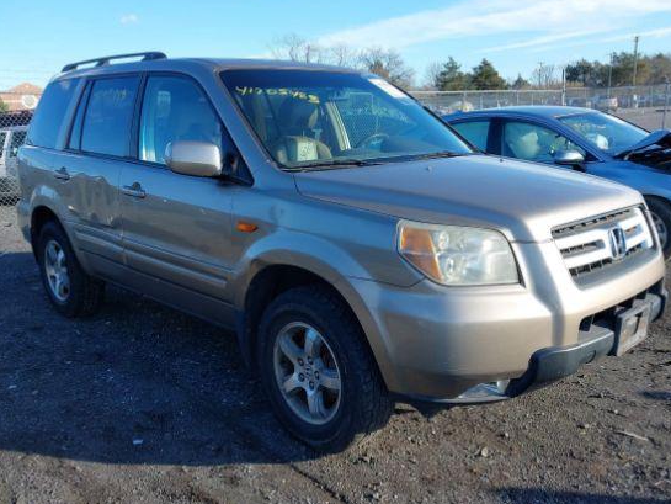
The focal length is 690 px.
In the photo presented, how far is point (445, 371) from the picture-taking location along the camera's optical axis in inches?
111

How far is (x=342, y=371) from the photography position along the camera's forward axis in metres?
3.15

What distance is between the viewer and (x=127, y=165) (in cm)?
450

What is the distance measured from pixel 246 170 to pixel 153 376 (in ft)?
5.57

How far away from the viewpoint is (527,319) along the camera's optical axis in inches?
111

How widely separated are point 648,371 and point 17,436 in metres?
3.75

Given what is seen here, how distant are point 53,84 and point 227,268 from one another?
3.05m

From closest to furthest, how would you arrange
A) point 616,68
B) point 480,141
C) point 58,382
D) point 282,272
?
1. point 282,272
2. point 58,382
3. point 480,141
4. point 616,68

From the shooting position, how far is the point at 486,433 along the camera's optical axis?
3619 millimetres

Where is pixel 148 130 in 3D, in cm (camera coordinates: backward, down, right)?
(-441, -77, -118)

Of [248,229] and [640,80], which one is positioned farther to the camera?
[640,80]

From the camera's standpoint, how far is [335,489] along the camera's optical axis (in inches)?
125

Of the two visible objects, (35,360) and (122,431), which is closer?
(122,431)

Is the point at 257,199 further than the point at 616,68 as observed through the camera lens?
No

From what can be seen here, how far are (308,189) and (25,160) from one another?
3545 mm

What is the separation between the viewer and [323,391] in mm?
3455

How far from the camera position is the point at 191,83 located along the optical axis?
4114 mm

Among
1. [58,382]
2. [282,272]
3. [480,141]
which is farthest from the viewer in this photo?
[480,141]

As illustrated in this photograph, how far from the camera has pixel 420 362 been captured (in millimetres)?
2859

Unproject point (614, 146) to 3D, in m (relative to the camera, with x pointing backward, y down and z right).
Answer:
(-7.05, -1.09, 2.87)

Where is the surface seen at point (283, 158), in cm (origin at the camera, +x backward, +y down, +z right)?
(-366, -49, -27)

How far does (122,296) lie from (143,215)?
2324 millimetres

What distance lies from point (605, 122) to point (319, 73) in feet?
14.2
